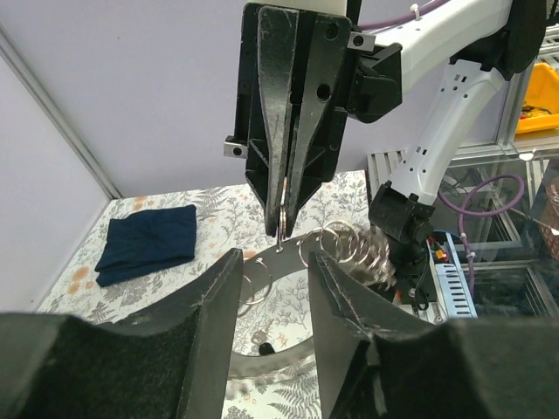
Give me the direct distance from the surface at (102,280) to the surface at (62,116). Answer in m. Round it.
Roughly 0.44 meters
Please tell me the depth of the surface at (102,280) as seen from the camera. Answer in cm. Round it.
Roughly 72 centimeters
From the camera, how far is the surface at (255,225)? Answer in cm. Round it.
Roughly 75 centimeters
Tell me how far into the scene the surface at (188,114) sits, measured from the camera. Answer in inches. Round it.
Roughly 32 inches
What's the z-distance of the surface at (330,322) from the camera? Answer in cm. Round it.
Roughly 9 centimeters
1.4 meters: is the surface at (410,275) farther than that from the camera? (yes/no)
No
